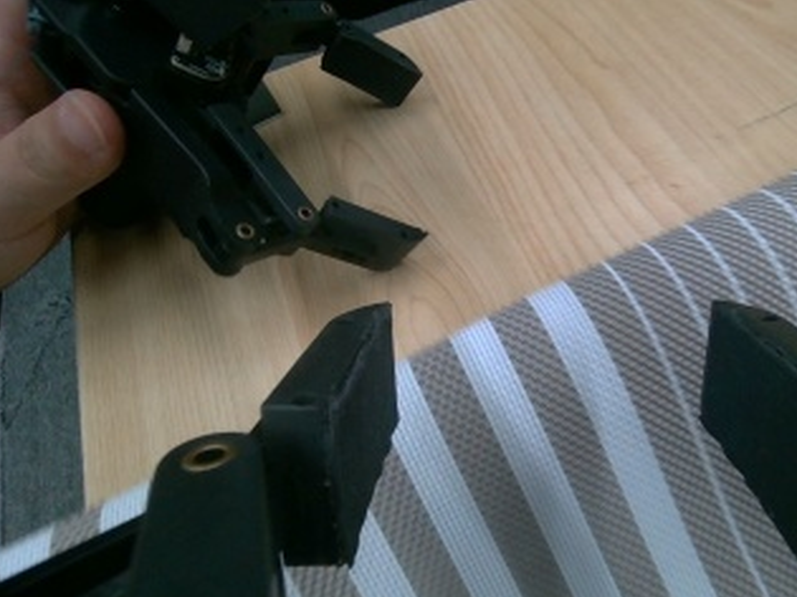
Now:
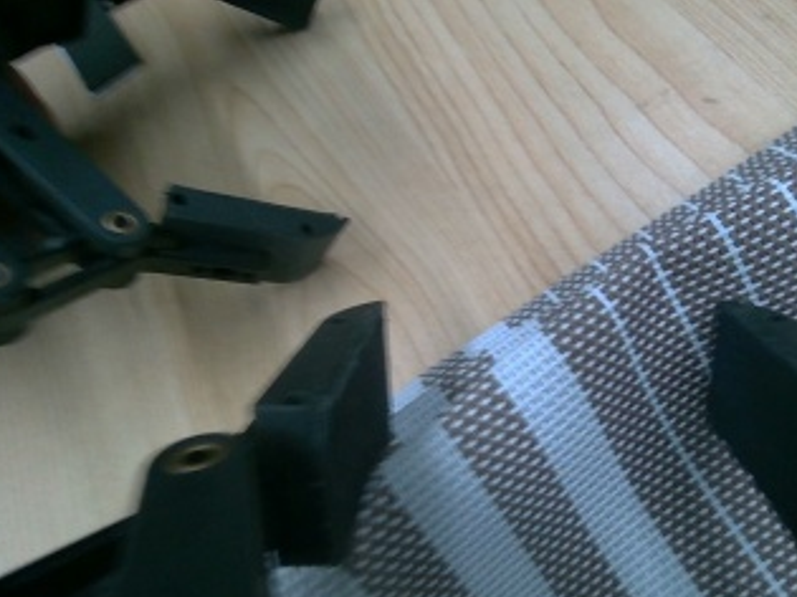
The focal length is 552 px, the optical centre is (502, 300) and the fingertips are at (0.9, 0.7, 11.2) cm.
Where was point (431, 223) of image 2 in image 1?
[481, 243]
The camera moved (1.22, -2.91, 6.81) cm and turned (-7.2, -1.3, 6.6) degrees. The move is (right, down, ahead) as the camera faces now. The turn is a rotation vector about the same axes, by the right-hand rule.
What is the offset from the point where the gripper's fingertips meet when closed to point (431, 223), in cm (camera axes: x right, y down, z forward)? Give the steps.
Match in image 1: (481, 243)
Lens distortion: small
With the camera's turn undone = (481, 243) rotated by (7.2, 1.3, -6.6) degrees = (483, 174)
Parallax in x = 483 - 431 = 52 px
Pixels from centre = 483 - 502 = -19 px
Depth = (focal length * move right - pixels from centre * move ahead) / parallax = (552 * 1.22 - (-19) * 6.81) / 52 = (673.44 - (-129.39)) / 52 = 802.83 / 52 = 15.4 cm
Right of the camera = (x - centre x) * depth / focal length = (431 - 502) * 15.4 / 552 = -2.0 cm
Down from the camera = (y - centre y) * depth / focal length = (223 - 300) * 15.4 / 552 = -2.1 cm
Offset = (right, down, depth) - fingertips = (-2.0, -2.1, 15.4) - (0.9, 0.7, 11.2) = (-2.9, -2.8, 4.2) cm
Between the fingers? no
